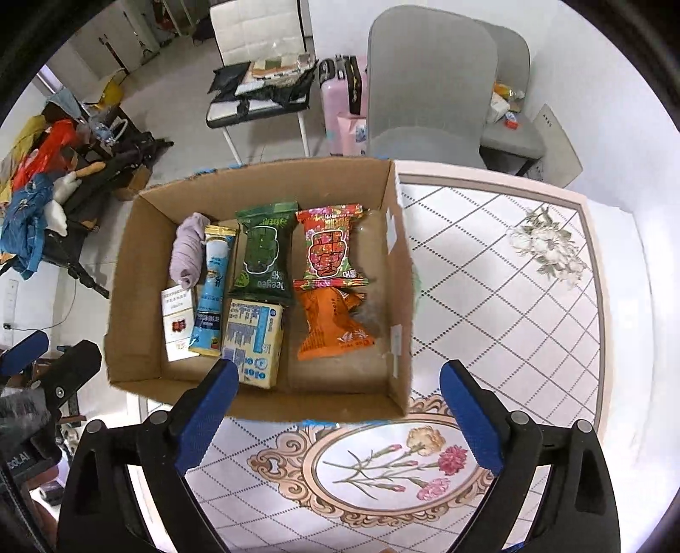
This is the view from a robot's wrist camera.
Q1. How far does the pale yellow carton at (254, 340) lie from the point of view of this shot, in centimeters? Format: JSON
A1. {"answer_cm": 27.4}

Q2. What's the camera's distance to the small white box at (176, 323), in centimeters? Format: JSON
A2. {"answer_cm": 31.5}

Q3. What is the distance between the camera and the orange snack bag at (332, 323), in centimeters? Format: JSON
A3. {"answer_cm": 26.3}

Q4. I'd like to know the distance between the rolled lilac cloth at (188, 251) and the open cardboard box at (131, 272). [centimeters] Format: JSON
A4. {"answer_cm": 8.8}

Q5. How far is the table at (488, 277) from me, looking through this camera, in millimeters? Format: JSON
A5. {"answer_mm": 328}

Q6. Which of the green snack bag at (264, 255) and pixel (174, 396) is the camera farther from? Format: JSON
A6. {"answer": "green snack bag at (264, 255)"}

